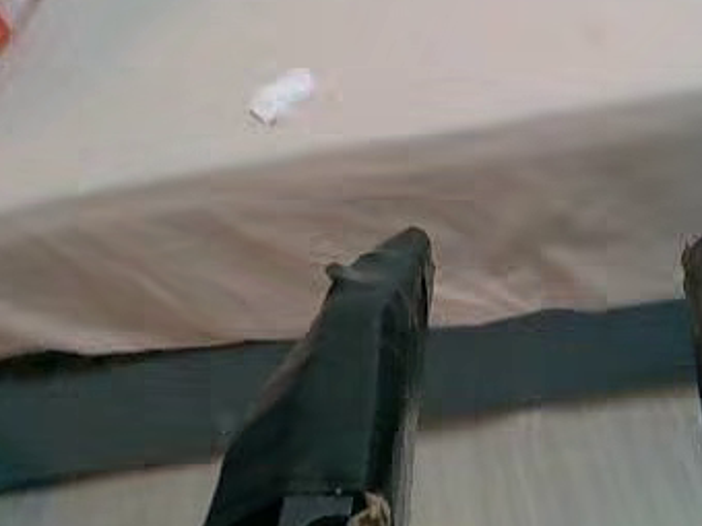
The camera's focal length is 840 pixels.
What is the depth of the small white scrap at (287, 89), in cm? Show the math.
Physical span ≈ 7.2 cm
Edges: (252, 116), (310, 73)
Span in the image = √((310 - 252)² + (116 - 73)²) = 72 px
Distance from the camera = focal length × physical span / span in the image = 840 × 7.2 / 72 = 84.0 cm
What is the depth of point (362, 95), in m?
0.798
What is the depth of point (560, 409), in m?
0.997
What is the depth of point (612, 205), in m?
0.786
